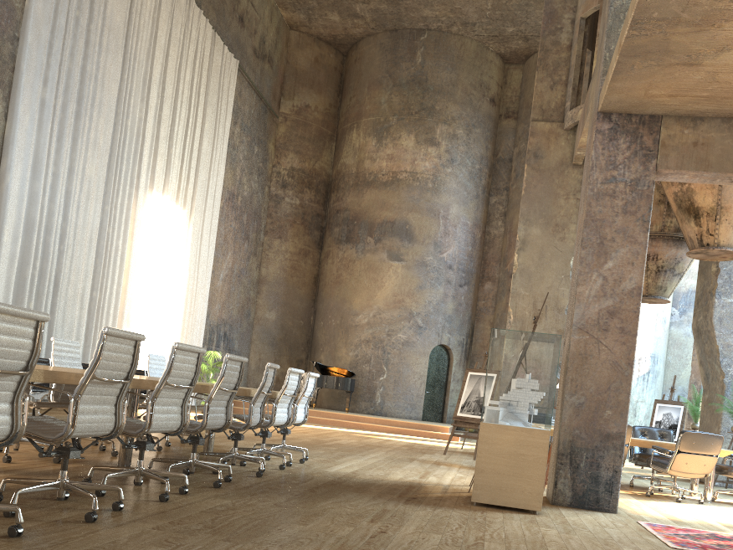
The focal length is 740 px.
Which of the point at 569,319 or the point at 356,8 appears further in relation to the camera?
the point at 356,8

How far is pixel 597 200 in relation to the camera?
24.1 ft

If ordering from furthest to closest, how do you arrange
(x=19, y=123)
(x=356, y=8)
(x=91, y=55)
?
1. (x=356, y=8)
2. (x=91, y=55)
3. (x=19, y=123)

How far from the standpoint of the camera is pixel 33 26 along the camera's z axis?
1127cm

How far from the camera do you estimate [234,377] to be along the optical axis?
19.0 feet

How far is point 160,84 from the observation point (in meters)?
15.2

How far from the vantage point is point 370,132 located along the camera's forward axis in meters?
22.5

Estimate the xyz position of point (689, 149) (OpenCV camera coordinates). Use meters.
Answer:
(3.08, -1.18, 7.29)

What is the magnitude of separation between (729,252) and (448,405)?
1127 cm

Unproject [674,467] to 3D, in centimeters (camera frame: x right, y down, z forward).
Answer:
(376, 233, 873)

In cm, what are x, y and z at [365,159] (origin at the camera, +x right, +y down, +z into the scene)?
(-4, -335, 2238)

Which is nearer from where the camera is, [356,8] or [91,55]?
[91,55]

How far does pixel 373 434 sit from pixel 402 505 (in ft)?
35.1

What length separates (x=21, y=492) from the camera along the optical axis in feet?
11.8

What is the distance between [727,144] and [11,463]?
6895 millimetres

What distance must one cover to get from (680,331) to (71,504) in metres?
20.6

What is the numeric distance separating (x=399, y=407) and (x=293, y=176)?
7.77 metres

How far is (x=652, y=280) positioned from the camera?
624 inches

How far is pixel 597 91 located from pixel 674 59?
1.43 metres

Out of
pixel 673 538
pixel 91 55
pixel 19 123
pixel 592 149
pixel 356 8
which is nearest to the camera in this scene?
pixel 673 538

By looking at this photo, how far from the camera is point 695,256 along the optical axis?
1187 cm

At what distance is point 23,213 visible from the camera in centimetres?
1107
